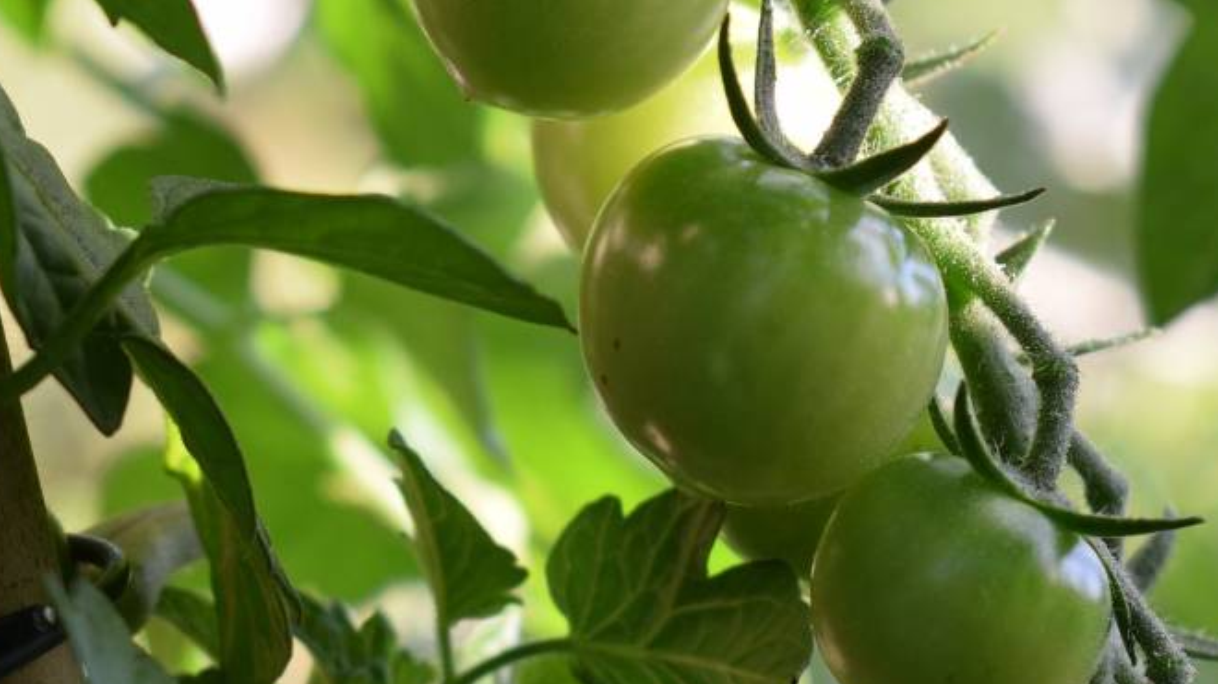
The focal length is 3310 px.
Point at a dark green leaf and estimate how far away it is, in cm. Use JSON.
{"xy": [342, 242], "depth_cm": 23.9}
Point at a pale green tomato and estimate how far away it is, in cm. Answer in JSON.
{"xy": [663, 124], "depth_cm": 27.8}
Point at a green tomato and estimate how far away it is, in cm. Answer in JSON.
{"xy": [755, 323], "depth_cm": 23.7}
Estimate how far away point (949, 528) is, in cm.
24.3
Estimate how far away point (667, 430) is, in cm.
24.1
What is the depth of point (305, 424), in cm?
41.1
